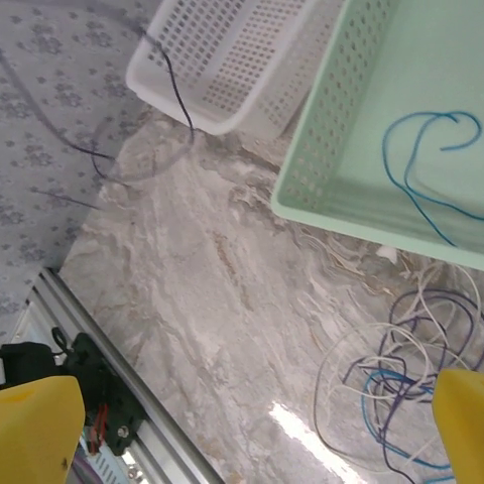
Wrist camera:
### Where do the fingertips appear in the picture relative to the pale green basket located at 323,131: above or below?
The fingertips appear below the pale green basket located at 323,131 in the picture.

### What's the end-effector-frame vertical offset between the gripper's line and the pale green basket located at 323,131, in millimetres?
Looks like 5 millimetres up.

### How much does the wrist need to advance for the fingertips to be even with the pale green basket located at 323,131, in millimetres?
Estimated 329 millimetres.

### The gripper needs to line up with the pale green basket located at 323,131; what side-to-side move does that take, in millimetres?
69 millimetres to the right, roughly.

